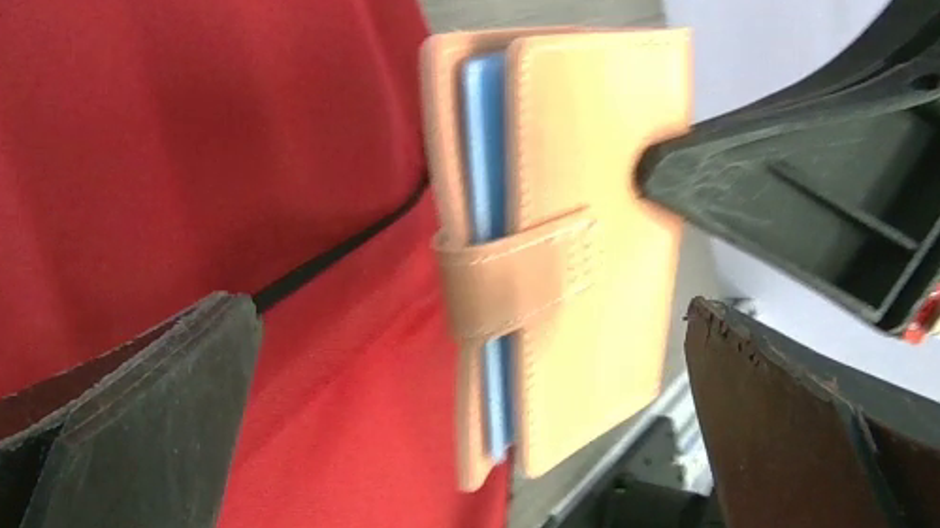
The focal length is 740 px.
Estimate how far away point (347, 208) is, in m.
0.262
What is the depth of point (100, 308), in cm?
19.5
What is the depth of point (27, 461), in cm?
7.3
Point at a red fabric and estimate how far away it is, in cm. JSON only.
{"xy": [155, 27], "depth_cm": 21.2}
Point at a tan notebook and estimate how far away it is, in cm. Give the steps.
Pixel: (579, 280)
Opposite edges: (554, 28), (574, 450)
Size in pixels = √((574 - 554)² + (450 - 28)²) = 422 px
True size ≈ 10.2 cm
Distance from the camera = focal length · true size / size in pixels = 740 · 10.2 / 422 = 17.9 cm
